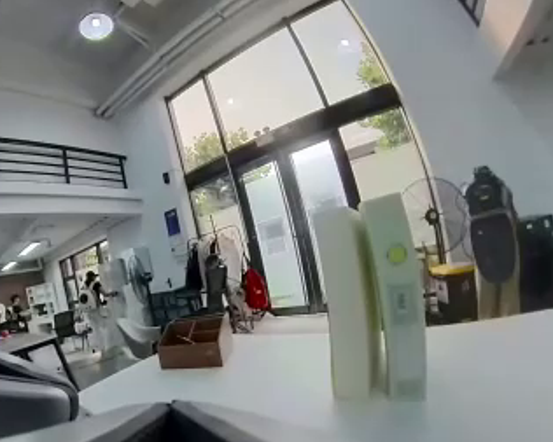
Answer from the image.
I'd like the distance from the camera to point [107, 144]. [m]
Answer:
The depth is 4.424 metres.
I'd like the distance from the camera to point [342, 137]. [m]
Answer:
The depth is 3.725 metres.
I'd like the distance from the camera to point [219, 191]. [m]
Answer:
The depth is 4.310 metres.
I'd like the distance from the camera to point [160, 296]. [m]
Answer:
The depth is 4.098 metres.
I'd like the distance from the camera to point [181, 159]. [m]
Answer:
The depth is 4.543 metres.
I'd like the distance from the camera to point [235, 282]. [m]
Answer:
The depth is 3.539 metres.
